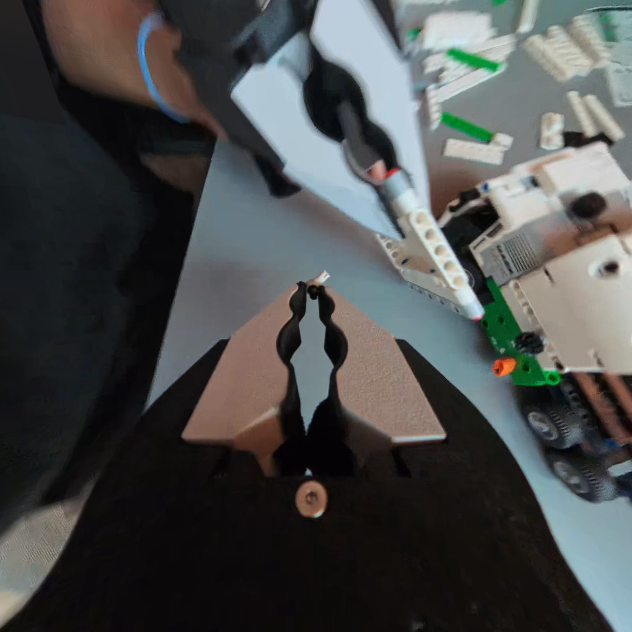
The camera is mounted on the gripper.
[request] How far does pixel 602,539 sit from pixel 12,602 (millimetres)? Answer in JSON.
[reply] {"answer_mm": 1034}
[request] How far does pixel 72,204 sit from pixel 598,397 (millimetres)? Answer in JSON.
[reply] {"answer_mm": 399}
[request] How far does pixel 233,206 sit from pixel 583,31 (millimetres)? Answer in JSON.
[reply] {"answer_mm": 365}
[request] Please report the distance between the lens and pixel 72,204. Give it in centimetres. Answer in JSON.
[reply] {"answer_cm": 21.9}
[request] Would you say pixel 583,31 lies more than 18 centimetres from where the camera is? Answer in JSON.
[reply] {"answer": true}
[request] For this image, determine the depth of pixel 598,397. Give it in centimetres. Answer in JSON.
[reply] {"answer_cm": 15.8}
